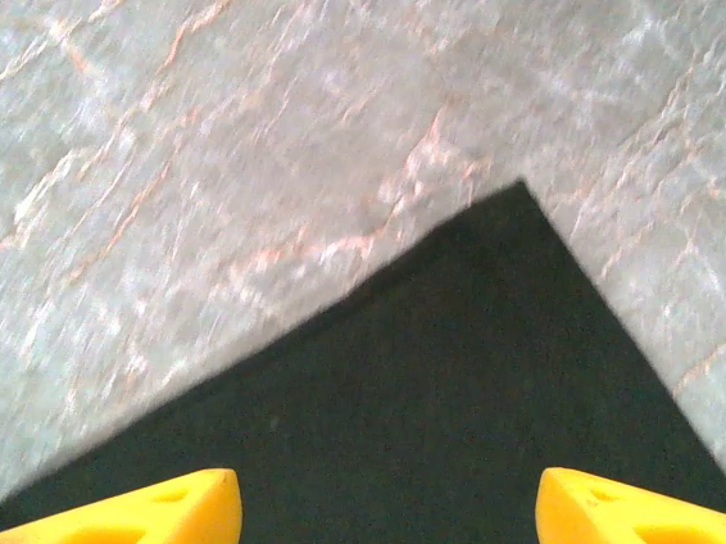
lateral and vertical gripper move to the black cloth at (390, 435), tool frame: 0.1 cm to the right, 3.0 cm down.
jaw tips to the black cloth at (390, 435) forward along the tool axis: 5.0 cm.
